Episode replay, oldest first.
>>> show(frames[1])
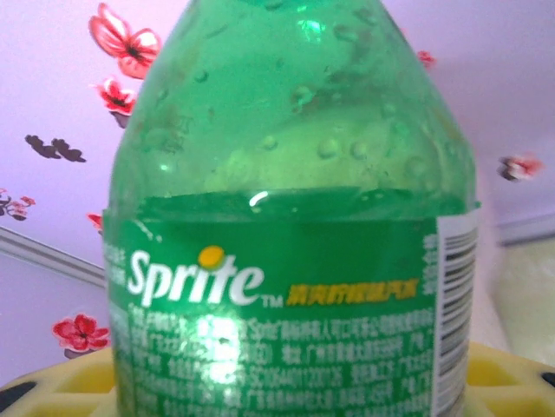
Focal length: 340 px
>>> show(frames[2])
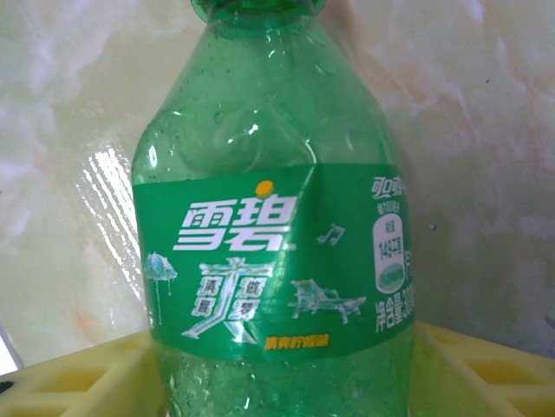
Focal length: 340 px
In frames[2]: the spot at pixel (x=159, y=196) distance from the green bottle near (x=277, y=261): 2.8 centimetres.
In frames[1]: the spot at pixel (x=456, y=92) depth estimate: 28.9 centimetres.
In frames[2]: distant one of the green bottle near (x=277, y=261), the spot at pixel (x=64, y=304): The spot at pixel (x=64, y=304).
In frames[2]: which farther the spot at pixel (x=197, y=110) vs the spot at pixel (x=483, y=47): The spot at pixel (x=483, y=47).
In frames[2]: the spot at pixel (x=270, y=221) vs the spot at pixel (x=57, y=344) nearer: The spot at pixel (x=270, y=221).
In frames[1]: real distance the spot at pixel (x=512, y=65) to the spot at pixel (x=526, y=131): 7.9 centimetres.
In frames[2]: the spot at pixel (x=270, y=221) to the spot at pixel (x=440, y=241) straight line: 7.7 centimetres.
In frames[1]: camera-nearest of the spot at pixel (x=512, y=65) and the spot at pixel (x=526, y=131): The spot at pixel (x=512, y=65).
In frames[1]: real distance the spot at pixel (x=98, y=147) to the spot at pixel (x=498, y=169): 45.5 centimetres.
